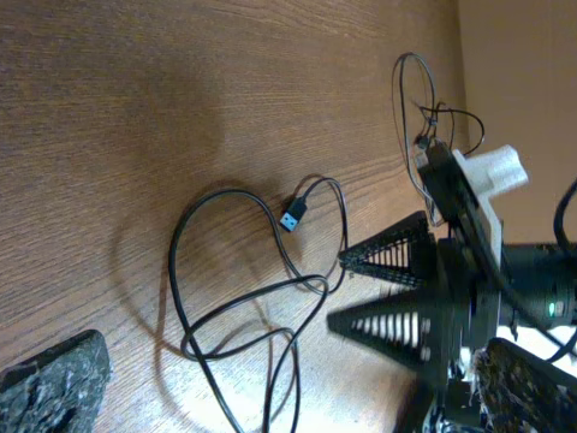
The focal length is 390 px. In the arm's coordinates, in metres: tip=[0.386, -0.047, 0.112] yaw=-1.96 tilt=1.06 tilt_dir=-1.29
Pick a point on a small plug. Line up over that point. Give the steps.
Small plug: at (295, 212)
Going straight down, the gripper lands at: (60, 310)
Gap right in the image ≈ 0.171 m
Gap up in the image ≈ 0.063 m
Image right, in the arm's axes = (cos(yaw), sin(yaw)) = (cos(-1.96), sin(-1.96)) = (-0.379, -0.925)
Image up, in the arm's axes = (-sin(yaw), cos(yaw)) = (0.925, -0.379)
Move = gap right × image right + gap up × image up = 0.171 × (-0.379, -0.925) + 0.063 × (0.925, -0.379) = (-0.007, -0.182) m
Target = tip + move = (0.386, -0.047) + (-0.007, -0.182) = (0.379, -0.229) m
Length of the move = √((-0.007)² + (-0.182)²) = 0.182 m
Lined up before moving (within 0.02 m)? 0.182 ≥ 0.02, so no
